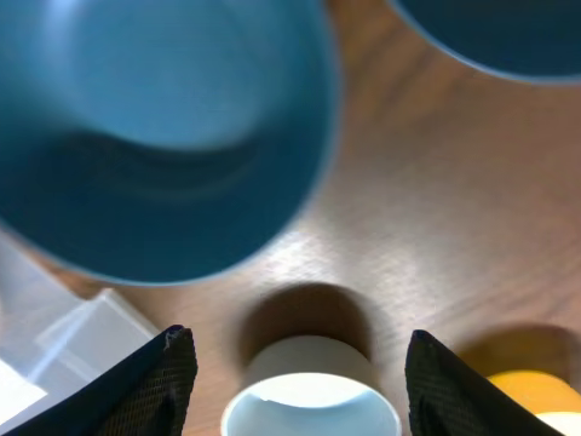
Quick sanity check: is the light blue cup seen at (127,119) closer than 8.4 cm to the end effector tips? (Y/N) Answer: N
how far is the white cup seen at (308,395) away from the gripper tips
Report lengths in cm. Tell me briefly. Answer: My estimate: 24.7 cm.
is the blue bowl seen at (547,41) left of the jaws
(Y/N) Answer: N
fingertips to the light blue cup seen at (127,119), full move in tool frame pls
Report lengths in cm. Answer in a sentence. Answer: Move 9.4 cm to the left, 3.0 cm up and 14.7 cm forward.
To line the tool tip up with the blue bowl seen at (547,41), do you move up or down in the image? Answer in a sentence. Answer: Move the hand up.
